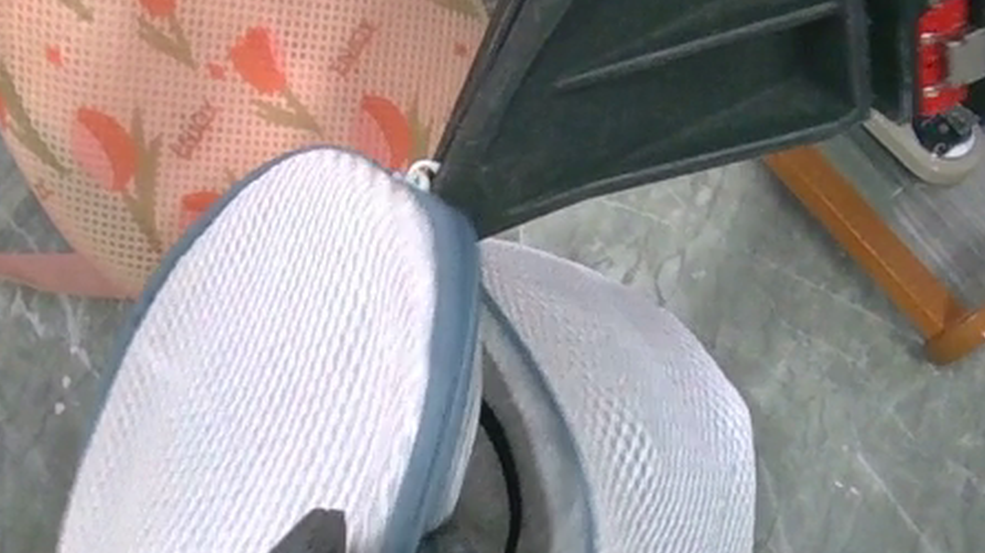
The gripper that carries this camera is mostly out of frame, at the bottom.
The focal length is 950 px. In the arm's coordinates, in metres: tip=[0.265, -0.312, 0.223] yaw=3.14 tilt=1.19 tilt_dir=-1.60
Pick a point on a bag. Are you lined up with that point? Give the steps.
Bag: pixel (208, 27)
Spot straight below the gripper: (384, 531)
Offset right in the picture ≈ -0.064 m
Offset up in the picture ≈ 0.201 m
Picture right, in the arm's axes = (cos(yaw), sin(yaw)) = (cos(3.14), sin(3.14)) = (-1.000, 0.002)
Picture up, in the arm's axes = (-sin(yaw), cos(yaw)) = (-0.002, -1.000)
Move = offset right · picture right + offset up · picture up = -0.064 · (-1.000, 0.002) + 0.201 · (-0.002, -1.000) = (0.064, -0.201) m
New position = tip + move = (0.265, -0.312) + (0.064, -0.201) = (0.329, -0.513) m
Distance to move = √(0.064² + (-0.201)²) = 0.211 m
Lined up (within 0.02 m)? 0.211 ≥ 0.02, so no
